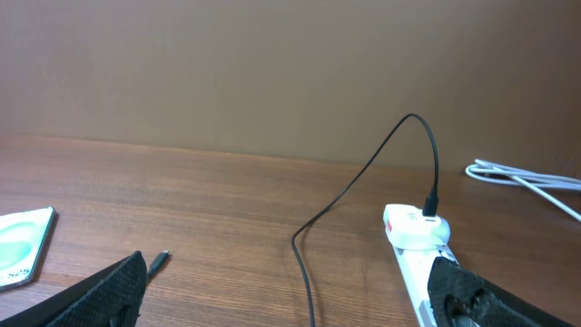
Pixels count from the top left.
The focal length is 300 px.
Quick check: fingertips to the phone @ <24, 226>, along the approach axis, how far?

237 mm

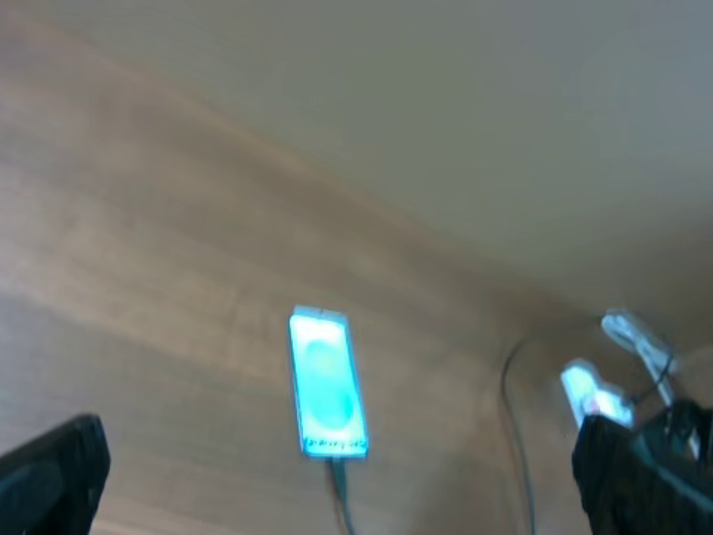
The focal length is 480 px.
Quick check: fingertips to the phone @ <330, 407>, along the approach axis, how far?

283 mm

